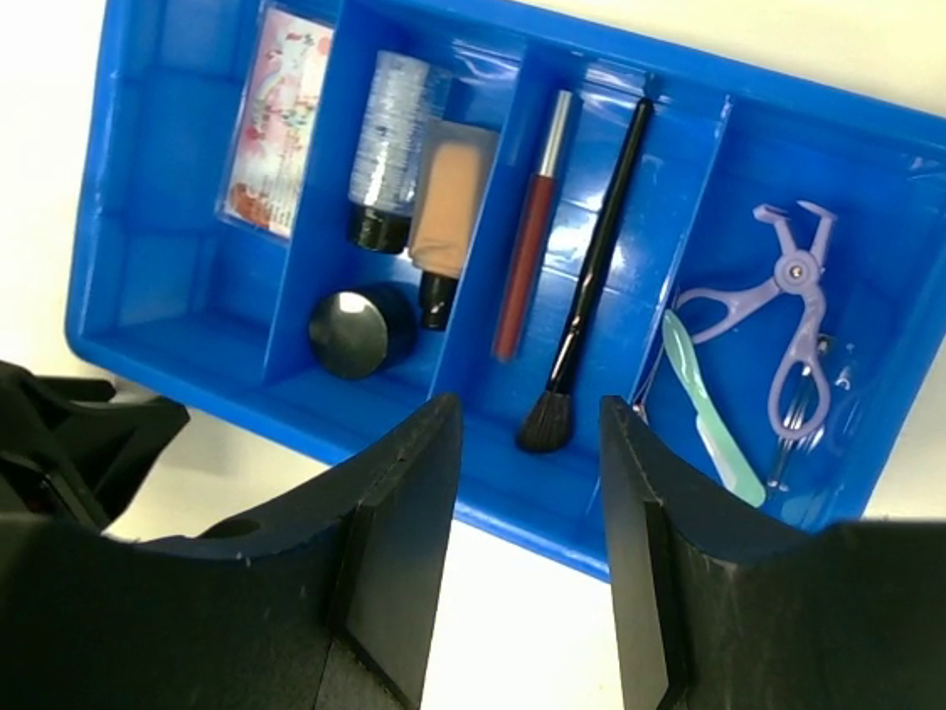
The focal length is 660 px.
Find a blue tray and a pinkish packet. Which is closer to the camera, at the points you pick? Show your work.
Blue tray: pixel (192, 303), depth ≈ 36.2 cm
Pinkish packet: pixel (286, 79), depth ≈ 32.6 cm
Comparison: 32.6 < 36.2
Closer to the camera: pinkish packet
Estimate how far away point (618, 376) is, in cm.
32.7
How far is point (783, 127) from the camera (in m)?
0.257
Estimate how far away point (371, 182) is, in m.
0.304
